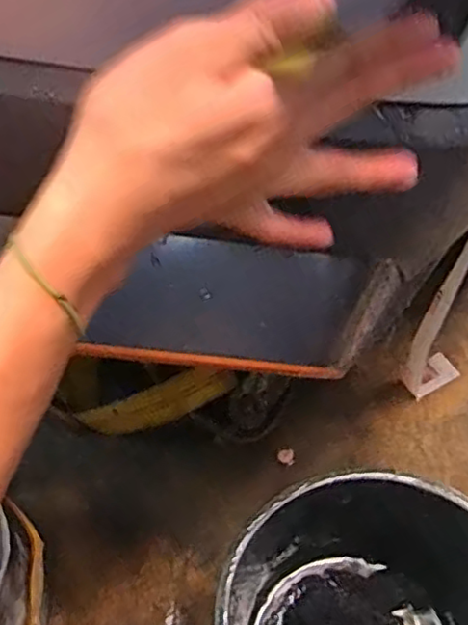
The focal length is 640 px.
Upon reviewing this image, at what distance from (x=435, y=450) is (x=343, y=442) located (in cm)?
11.4

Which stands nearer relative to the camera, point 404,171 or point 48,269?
point 48,269

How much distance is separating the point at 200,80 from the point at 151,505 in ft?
1.957

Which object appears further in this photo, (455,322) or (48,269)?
(455,322)

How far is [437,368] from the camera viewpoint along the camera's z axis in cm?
87.8

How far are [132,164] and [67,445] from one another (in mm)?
596

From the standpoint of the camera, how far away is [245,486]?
2.497 ft

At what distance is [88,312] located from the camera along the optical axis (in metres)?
0.281

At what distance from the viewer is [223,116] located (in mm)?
261

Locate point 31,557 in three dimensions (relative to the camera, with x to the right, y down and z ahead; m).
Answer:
(-0.204, 0.246, 0.606)

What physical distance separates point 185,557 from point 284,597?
12.5 cm

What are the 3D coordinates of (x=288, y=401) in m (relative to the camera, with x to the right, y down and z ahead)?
(0.066, 0.112, 0.792)

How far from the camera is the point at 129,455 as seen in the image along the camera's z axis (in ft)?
2.550

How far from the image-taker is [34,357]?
0.873ft

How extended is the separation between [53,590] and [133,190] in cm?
59.5

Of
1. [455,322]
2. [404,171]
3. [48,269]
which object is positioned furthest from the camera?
[455,322]

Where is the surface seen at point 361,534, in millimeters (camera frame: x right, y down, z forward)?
(143, 249, 703)

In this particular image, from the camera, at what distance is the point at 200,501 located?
753 millimetres

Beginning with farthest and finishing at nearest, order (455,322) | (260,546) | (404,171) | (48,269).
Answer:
(455,322), (260,546), (404,171), (48,269)

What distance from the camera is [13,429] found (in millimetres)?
274

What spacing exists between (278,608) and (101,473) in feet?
0.872

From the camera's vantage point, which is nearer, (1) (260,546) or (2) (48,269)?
(2) (48,269)

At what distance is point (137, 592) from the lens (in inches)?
27.60
